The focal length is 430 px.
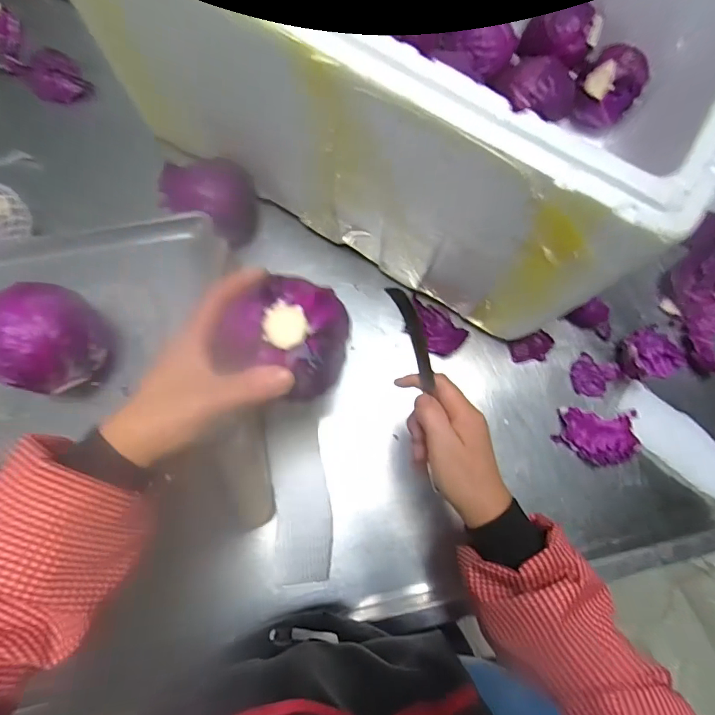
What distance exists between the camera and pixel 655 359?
523mm

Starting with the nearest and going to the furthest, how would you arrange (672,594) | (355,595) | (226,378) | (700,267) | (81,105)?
(226,378)
(355,595)
(700,267)
(81,105)
(672,594)

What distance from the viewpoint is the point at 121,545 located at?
0.264 meters

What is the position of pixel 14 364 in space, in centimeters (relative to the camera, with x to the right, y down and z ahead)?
(-28.2, 0.6, 35.2)

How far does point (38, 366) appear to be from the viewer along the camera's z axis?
1.172 ft

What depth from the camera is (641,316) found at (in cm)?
55.7

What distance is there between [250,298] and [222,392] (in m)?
0.066

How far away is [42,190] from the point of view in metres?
0.619

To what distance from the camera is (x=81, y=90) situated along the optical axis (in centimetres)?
60.3

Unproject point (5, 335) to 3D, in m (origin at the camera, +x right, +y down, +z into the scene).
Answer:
(-0.282, -0.017, 0.342)

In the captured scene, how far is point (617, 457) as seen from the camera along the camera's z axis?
48.5 cm

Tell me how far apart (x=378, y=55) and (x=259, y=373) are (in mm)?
217

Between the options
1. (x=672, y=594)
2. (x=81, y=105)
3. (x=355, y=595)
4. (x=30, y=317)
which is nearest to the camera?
(x=30, y=317)

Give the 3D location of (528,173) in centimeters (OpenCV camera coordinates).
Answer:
(10.9, -11.8, 27.3)

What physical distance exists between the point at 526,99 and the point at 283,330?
1.425ft

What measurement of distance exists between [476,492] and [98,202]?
26.95 inches

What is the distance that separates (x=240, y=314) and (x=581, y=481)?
0.440m

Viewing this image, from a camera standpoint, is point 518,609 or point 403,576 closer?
point 518,609

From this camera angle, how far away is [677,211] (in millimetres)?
260

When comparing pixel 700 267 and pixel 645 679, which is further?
pixel 700 267

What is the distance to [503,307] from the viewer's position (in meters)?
0.451

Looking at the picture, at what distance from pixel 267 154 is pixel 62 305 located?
0.876ft

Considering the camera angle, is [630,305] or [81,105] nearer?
[630,305]
